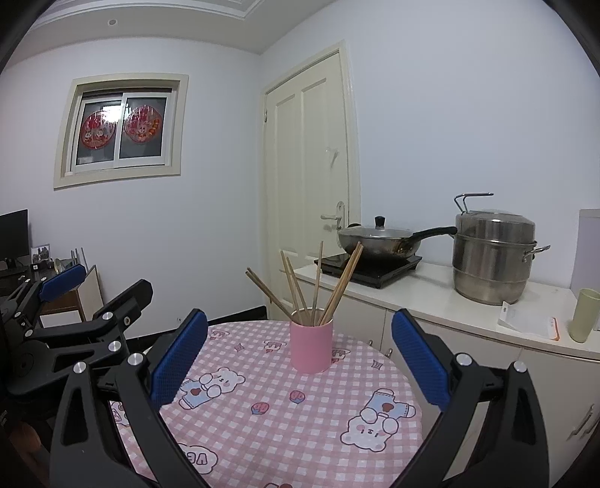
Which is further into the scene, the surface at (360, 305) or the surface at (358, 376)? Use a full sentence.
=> In terms of distance to the camera, between the surface at (360, 305) and the surface at (358, 376) the larger belongs to the surface at (360, 305).
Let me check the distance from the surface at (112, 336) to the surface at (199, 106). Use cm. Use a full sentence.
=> Between the surface at (112, 336) and the surface at (199, 106), the distance is 193.4 centimetres.
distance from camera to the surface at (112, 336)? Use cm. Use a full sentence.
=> As far as I can tell, the surface at (112, 336) is 7.9 centimetres from the camera.
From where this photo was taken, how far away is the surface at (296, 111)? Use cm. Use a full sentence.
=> The surface at (296, 111) lies at roughly 145.9 centimetres from the camera.
